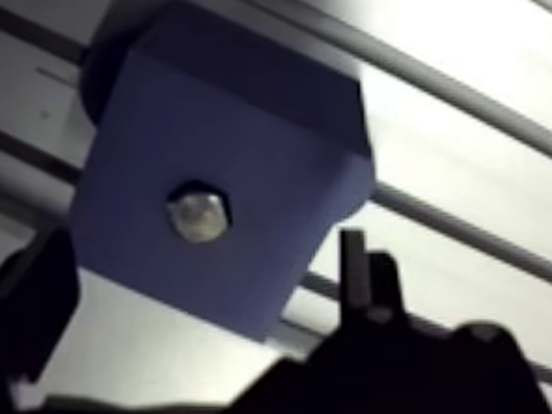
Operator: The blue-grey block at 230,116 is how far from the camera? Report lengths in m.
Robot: 0.196
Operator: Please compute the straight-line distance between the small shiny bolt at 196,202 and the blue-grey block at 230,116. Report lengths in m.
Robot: 0.027
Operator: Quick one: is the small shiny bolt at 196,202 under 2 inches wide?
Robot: Yes
